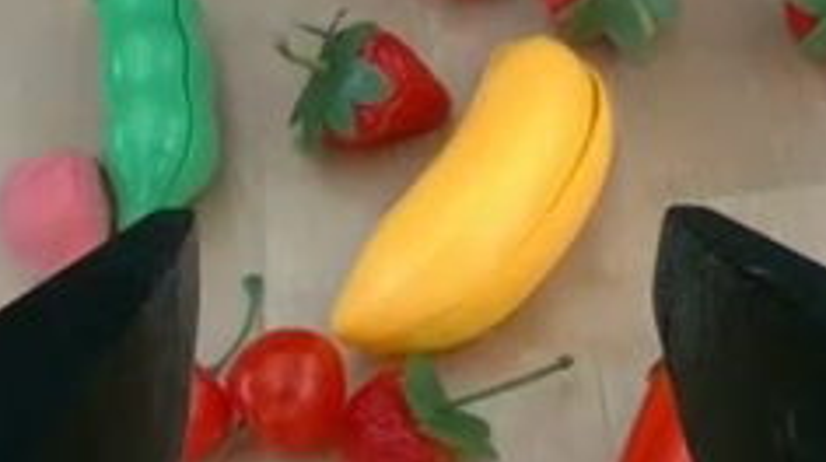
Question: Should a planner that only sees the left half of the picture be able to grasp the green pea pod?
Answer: yes

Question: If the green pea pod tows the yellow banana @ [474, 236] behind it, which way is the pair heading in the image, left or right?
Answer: left

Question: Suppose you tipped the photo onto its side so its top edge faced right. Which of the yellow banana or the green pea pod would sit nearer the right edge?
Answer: the green pea pod

